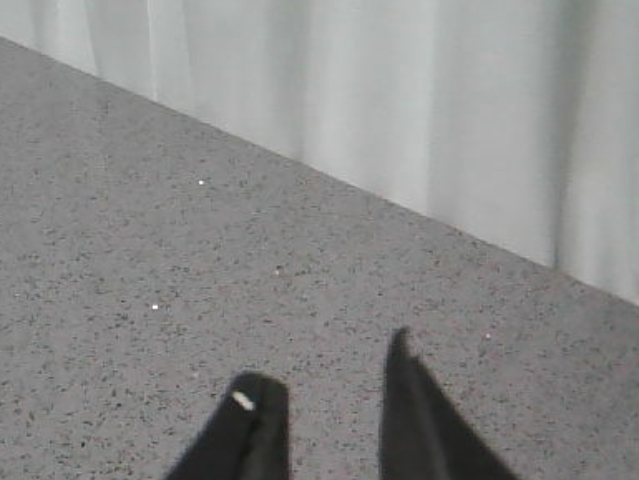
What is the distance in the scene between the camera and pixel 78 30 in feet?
2.853

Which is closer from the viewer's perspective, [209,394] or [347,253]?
[209,394]

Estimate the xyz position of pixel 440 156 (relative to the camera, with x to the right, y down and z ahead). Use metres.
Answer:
(0.099, -0.068, 0.666)

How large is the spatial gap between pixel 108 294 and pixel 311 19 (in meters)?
0.286

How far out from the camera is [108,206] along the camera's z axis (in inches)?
27.12

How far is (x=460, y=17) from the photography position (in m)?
0.589

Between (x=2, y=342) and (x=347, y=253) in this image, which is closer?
(x=2, y=342)

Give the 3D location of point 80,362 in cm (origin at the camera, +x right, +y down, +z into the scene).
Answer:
(-15.8, 8.1, 54.4)

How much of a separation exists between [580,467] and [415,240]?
23.4 centimetres

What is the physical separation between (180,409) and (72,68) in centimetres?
51.4

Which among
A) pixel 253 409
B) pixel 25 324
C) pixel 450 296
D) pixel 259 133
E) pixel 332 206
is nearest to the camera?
pixel 253 409

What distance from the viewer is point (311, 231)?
2.212 ft

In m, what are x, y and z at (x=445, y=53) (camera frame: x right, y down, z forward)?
(0.095, -0.140, 0.613)

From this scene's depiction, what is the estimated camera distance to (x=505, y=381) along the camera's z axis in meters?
0.552

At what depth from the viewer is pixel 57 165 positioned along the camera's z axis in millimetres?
734

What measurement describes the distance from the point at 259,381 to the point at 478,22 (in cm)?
52.1

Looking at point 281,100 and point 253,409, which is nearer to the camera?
point 253,409

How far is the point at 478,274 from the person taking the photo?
0.641 meters

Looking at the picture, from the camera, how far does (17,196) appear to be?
2.274 feet

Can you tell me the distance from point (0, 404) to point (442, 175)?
374 mm

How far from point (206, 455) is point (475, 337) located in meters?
0.512

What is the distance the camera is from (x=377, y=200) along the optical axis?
0.718 meters

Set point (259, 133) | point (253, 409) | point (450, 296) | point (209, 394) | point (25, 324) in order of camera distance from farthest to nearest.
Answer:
point (259, 133), point (450, 296), point (25, 324), point (209, 394), point (253, 409)
